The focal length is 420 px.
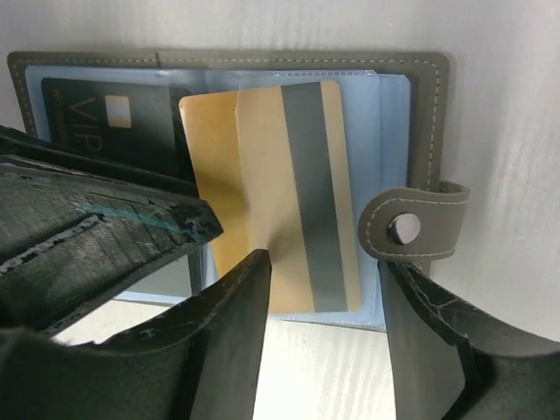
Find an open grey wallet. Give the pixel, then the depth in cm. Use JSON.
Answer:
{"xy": [424, 101], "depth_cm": 13.3}

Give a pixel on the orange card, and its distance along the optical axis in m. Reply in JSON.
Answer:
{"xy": [259, 150], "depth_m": 0.142}

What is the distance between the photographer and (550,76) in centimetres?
11.8

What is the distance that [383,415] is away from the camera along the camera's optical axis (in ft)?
0.59

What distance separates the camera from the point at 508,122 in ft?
0.41

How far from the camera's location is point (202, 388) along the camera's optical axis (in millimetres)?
72

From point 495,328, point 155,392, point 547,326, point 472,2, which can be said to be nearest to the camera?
point 155,392

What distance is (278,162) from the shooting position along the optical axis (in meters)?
0.14

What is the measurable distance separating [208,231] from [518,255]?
4.22 inches

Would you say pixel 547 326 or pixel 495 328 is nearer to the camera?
pixel 495 328

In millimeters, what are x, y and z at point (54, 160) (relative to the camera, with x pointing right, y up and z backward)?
(-72, 16, -144)

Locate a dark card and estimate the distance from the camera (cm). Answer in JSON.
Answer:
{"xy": [84, 110], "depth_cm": 15.6}

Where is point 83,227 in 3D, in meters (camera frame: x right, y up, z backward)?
(-0.059, -0.005, -0.134)

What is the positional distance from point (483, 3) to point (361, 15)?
37mm

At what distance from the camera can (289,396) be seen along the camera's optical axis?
0.635ft

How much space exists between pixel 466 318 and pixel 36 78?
6.21 inches

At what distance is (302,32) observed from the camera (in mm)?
140

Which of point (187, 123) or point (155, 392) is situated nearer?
point (155, 392)

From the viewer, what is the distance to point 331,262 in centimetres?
15.2

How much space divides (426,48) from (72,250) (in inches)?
4.96
